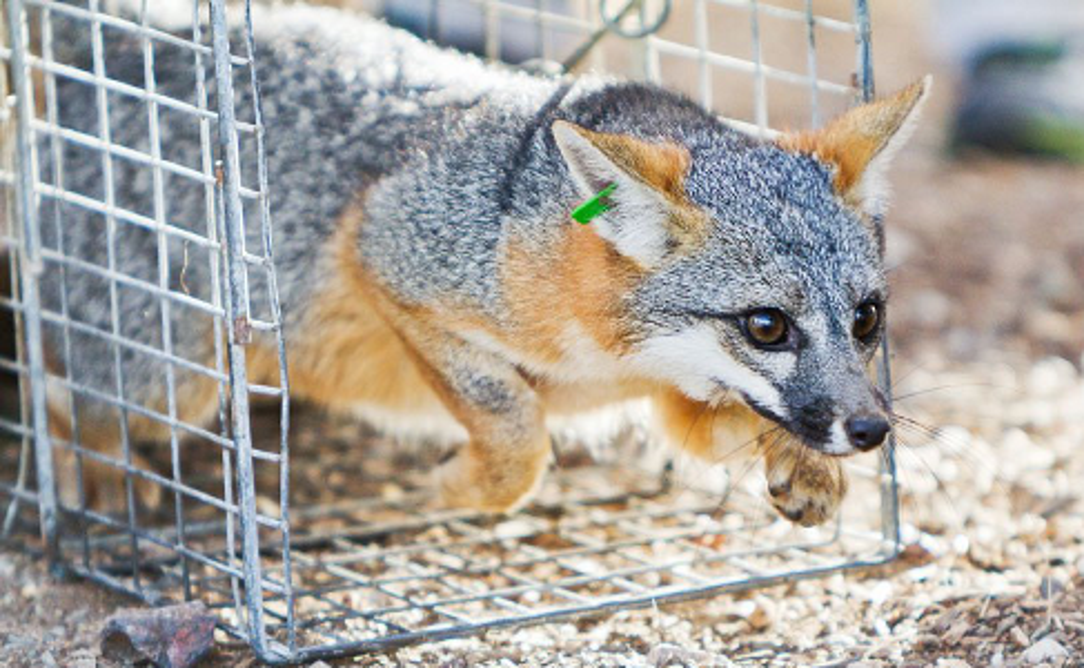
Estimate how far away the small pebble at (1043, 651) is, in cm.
405.9
